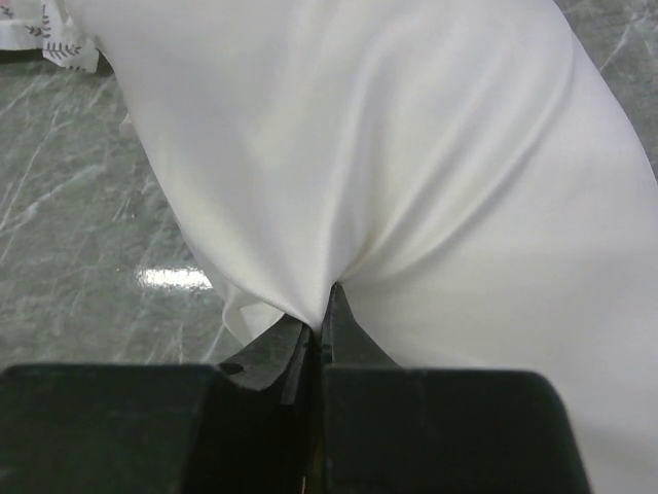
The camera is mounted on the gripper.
1. Looking at this photo, what's the depth of the spot at pixel 179,330? (in millimetres) A rough figure will do. Spell it out.
three hundred seventy-nine millimetres
2. What depth would a depth sensor at the camera report for the spot at pixel 71,104? (in millimetres) A rough figure will do. Spell it out.
four hundred fifty-nine millimetres
3. Next, the distance between the spot at pixel 578,337 and the spot at pixel 9,306. (in millimetres) A rough figure will do. Spell it out.
five hundred ten millimetres
4. Along the viewing direction, how far away is the spot at pixel 138,211? (in millimetres) A rough figure will do. Spell it out.
four hundred fifteen millimetres
5. The spot at pixel 9,306 — depth? (in millimetres) A rough figure will do. Spell it out.
four hundred eight millimetres
